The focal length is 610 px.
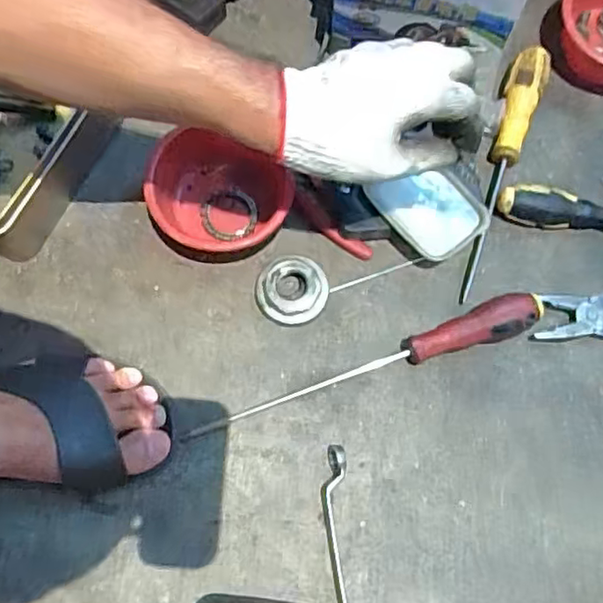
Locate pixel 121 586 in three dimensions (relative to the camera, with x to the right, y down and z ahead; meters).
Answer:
(-0.135, 0.216, 0.453)

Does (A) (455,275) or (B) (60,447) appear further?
(A) (455,275)

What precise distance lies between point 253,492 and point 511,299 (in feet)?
0.85

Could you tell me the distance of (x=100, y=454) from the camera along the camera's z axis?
1.470 feet

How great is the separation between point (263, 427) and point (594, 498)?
0.27 m

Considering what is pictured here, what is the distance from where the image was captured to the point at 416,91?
39.5 cm

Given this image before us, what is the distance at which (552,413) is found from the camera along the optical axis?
19.60 inches

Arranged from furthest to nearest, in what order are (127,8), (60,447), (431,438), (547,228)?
(547,228) → (431,438) → (60,447) → (127,8)

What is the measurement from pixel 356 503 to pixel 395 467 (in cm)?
4.4

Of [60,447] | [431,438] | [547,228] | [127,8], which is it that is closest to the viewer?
[127,8]

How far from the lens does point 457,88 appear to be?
39.4 centimetres

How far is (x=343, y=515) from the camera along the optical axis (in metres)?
0.47

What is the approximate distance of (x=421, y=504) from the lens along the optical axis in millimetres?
477

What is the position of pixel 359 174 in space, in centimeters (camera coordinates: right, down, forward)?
(3.8, -8.3, 40.7)

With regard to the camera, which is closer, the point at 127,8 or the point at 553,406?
the point at 127,8

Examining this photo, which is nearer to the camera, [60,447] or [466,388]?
[60,447]

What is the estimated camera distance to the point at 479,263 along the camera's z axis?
1.735 ft

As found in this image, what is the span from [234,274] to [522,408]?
269mm

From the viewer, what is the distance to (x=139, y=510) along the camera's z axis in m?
0.47

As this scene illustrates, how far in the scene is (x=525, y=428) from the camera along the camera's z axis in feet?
1.63

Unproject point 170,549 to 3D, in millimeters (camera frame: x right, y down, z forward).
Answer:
(-101, 192, 463)

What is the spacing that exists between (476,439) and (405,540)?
0.10 metres

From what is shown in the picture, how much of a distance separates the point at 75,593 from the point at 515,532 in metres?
0.34
